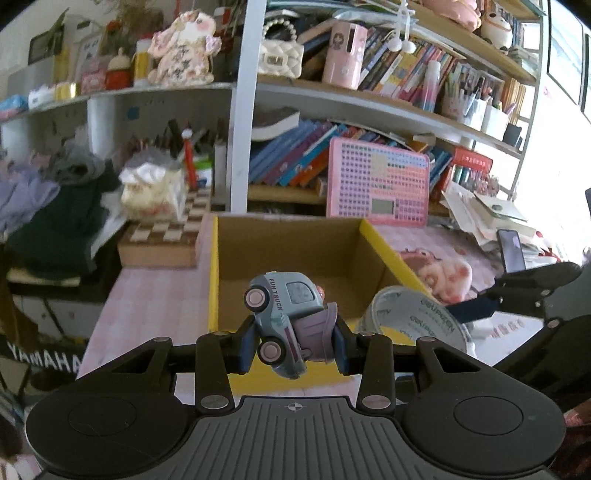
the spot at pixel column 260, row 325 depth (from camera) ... 13.5 cm.
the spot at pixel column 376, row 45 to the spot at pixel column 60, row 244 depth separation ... 20.3 cm.
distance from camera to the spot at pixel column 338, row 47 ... 48.0 cm.
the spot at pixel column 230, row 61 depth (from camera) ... 52.4 cm.
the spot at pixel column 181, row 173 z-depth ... 49.8 cm.
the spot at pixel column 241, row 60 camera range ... 46.3 cm.
